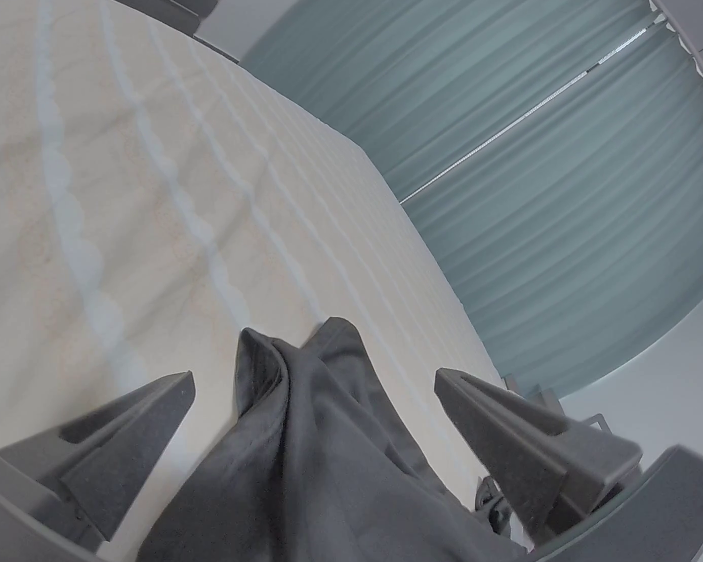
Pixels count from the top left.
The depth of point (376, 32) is 120.2 cm.
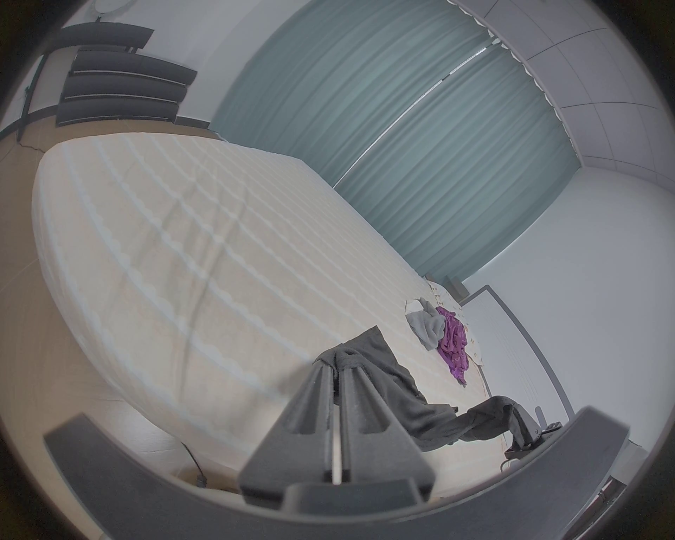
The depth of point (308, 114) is 134.4 cm.
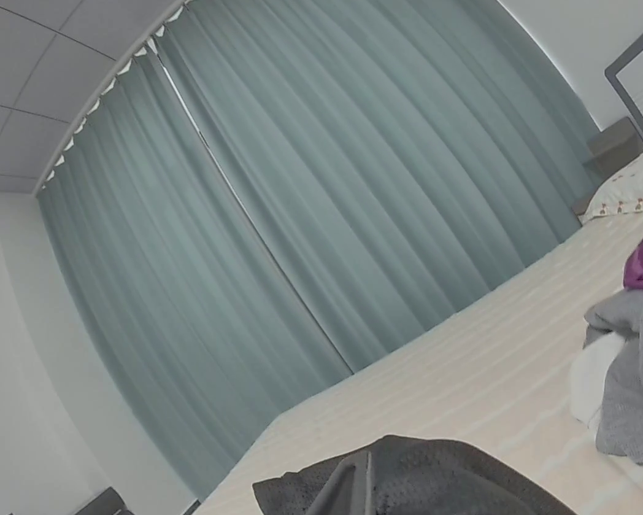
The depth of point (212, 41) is 173.3 cm.
